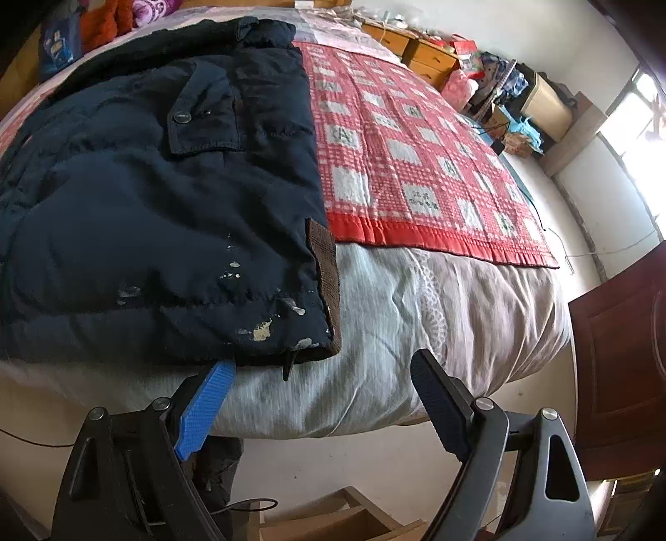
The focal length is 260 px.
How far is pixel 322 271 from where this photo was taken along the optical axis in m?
0.139

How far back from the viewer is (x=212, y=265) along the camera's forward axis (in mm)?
120

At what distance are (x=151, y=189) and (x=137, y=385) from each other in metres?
0.129

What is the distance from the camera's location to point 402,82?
46.3 cm

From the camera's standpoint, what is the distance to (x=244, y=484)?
0.450m

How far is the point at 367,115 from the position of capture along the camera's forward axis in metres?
0.299

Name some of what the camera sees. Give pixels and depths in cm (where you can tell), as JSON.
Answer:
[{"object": "white bedsheet", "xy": [416, 333], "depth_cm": 18.7}, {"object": "brown ribbed edge strip", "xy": [327, 267], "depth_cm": 14.5}, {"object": "dark red door", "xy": [624, 365]}, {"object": "large dark navy padded jacket", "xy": [158, 200], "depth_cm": 13.3}]

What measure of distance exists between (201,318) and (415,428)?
70.9 centimetres

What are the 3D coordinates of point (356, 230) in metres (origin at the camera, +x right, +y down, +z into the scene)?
(0.024, -0.042, 0.202)

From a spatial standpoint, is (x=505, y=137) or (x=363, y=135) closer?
(x=363, y=135)

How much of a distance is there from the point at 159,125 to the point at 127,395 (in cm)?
22.7

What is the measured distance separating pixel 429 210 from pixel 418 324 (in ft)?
0.407

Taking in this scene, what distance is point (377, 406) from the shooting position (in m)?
0.175

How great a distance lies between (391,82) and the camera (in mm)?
432

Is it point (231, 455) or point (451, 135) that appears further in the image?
point (231, 455)

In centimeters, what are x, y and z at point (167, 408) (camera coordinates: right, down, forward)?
(-5.1, 4.1, 6.4)

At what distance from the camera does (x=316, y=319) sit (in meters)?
0.122

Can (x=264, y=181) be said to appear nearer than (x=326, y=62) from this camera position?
Yes
